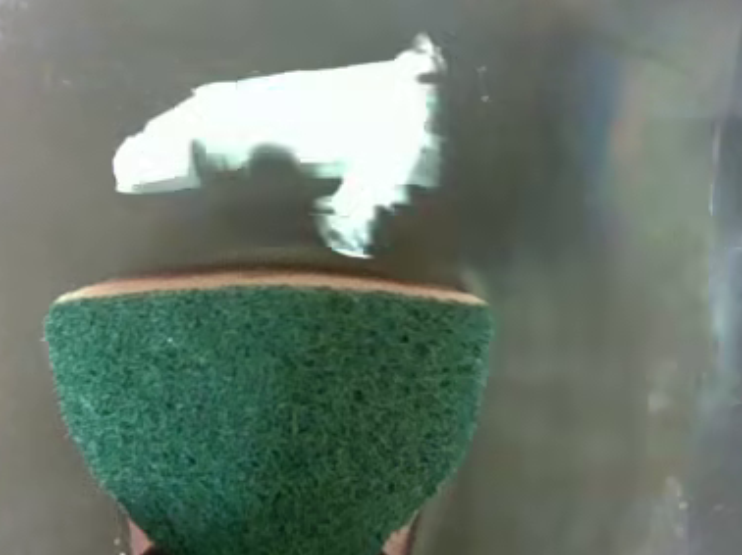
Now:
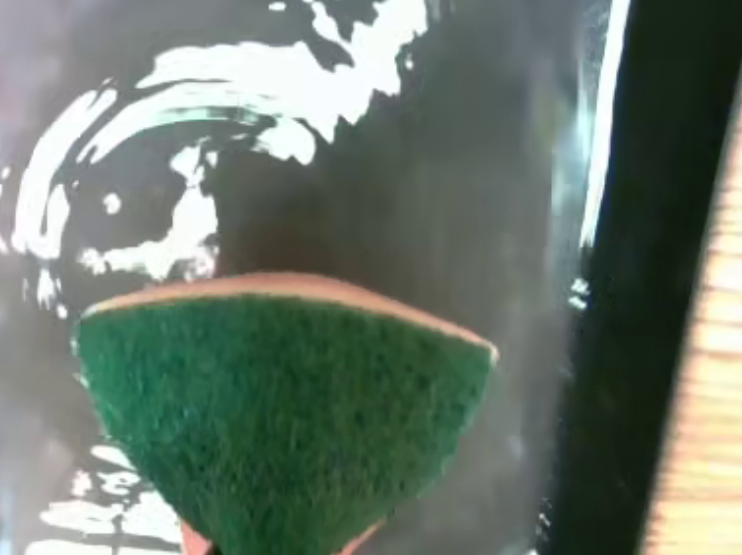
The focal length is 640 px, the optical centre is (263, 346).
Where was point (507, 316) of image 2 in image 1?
[659, 511]
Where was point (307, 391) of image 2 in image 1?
moved
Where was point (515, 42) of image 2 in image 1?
[677, 70]
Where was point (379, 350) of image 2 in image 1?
moved
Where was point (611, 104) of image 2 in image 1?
out of view
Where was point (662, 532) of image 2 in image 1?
out of view
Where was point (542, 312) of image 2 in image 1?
[718, 506]
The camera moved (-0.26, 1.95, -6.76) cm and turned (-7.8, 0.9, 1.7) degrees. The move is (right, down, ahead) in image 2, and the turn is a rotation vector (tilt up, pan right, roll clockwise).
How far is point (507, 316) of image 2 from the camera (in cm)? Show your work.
In image 1: (659, 511)
Lens distortion: small
Without the rotation = (659, 511) rotated by (7.8, -0.9, -1.7) degrees = (639, 408)
Shift in x = 639 - 507 = 132 px
Pixels from centre = 639 - 263 = 376 px
Depth = (focal length * move right - pixels from centre * move ahead) / shift = (640 * (-0.26) - 376 * (-6.76)) / 132 = (-166.4 - (-2541.76)) / 132 = 2375.36 / 132 = 18.0 cm
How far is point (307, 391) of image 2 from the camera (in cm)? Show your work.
In image 1: it moved, so can't triangulate
Estimated depth: about 8.1 cm
